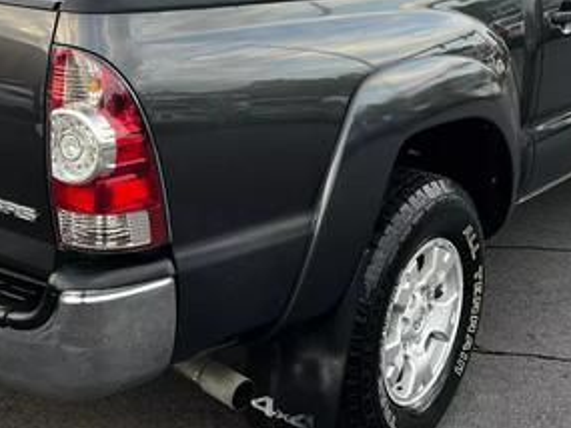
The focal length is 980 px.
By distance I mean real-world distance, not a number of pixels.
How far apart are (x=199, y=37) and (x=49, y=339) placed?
703mm

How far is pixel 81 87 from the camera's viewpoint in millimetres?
1894

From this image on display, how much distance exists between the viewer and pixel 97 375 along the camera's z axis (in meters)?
2.04

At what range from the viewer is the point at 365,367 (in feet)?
8.75

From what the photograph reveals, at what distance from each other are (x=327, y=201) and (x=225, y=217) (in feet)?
1.08

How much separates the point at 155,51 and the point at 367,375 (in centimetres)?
114

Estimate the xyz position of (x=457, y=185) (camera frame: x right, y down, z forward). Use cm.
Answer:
(53, -9, 311)

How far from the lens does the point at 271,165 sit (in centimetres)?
225

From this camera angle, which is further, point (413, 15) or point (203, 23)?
point (413, 15)

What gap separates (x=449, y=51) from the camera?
283 centimetres

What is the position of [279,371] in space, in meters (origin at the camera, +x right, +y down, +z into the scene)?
(-0.02, 0.41, 2.62)

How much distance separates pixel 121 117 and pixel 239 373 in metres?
0.97

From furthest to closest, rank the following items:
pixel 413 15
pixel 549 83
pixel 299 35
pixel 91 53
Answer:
pixel 549 83 → pixel 413 15 → pixel 299 35 → pixel 91 53

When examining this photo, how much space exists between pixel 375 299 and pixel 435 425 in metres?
0.65

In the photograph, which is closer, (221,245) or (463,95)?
(221,245)

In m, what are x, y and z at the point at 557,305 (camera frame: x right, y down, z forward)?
(1.08, 0.36, 4.07)

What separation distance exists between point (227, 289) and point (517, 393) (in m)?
1.53

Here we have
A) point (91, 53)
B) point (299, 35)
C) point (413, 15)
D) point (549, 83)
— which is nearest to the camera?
point (91, 53)

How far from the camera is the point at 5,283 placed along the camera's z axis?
216cm

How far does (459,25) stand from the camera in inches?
114

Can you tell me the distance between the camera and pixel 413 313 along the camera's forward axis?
9.66 feet

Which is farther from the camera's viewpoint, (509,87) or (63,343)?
(509,87)

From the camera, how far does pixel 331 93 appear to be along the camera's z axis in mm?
2383
